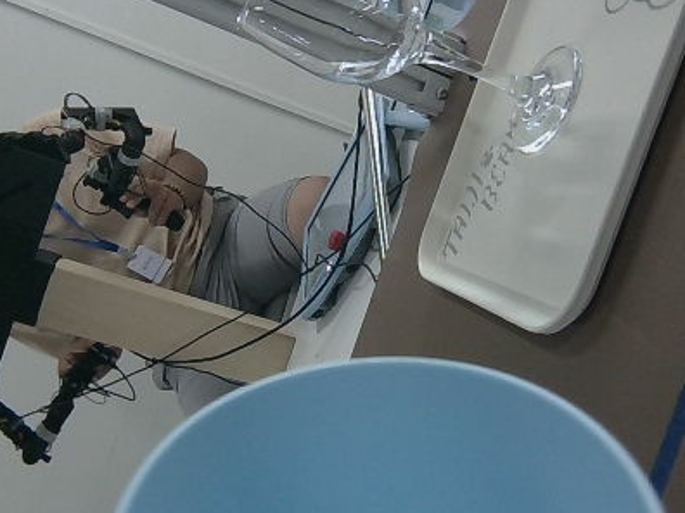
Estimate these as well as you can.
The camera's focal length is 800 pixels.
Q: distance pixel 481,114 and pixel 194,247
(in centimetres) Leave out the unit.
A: 113.7
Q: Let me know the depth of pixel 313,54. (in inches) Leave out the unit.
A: 17.9
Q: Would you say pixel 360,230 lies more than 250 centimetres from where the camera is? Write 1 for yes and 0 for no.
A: 0
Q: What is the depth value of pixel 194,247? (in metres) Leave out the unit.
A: 1.638
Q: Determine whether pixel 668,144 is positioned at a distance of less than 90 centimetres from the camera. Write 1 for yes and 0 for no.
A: 1
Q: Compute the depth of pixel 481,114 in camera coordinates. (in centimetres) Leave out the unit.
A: 57.7
